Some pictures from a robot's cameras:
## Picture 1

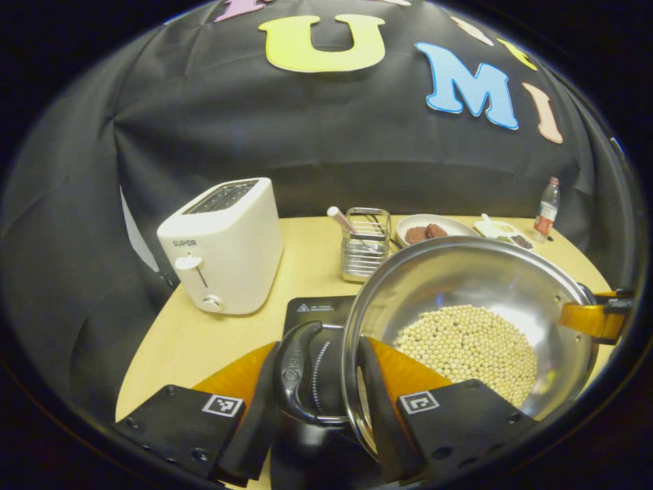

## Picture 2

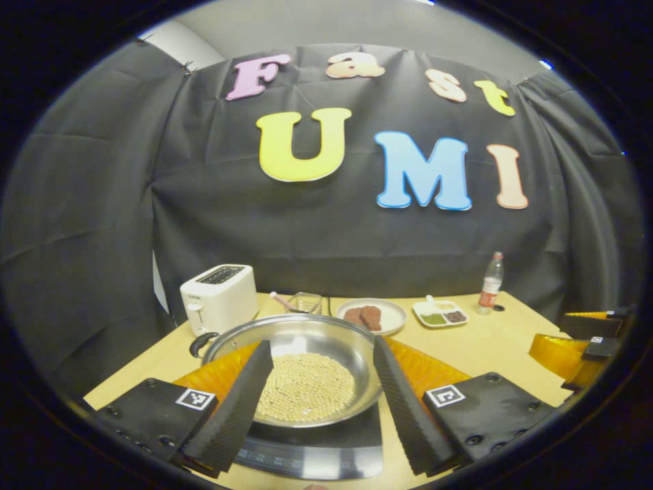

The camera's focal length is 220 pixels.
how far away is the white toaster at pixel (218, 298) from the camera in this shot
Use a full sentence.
The distance from the camera to the white toaster at pixel (218, 298) is 43.9cm.
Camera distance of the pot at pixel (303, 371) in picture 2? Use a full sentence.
The depth at the pot at pixel (303, 371) in picture 2 is 33.1cm.
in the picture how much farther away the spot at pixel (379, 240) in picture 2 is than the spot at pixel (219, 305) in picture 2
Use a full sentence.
The depth of the spot at pixel (379, 240) in picture 2 exceeds that of the spot at pixel (219, 305) in picture 2 by 30.1cm.
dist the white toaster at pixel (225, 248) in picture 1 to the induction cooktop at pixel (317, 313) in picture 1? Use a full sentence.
The real-world distance between the white toaster at pixel (225, 248) in picture 1 and the induction cooktop at pixel (317, 313) in picture 1 is approximately 13.8cm.
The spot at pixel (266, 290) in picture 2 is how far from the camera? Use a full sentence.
From where the picture was taken, the spot at pixel (266, 290) in picture 2 is about 80.6cm away.
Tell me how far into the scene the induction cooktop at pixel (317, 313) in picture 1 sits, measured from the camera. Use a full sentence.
Seen from the camera, the induction cooktop at pixel (317, 313) in picture 1 lies at a depth of 24.7cm.
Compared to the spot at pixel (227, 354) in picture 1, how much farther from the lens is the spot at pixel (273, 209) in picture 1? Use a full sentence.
Compared with the spot at pixel (227, 354) in picture 1, the spot at pixel (273, 209) in picture 1 is farther from the lens by 15.8cm.
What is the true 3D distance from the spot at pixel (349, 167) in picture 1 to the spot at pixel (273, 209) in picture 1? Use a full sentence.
Measured in 3D, the distance from the spot at pixel (349, 167) in picture 1 to the spot at pixel (273, 209) in picture 1 is 25.1cm.
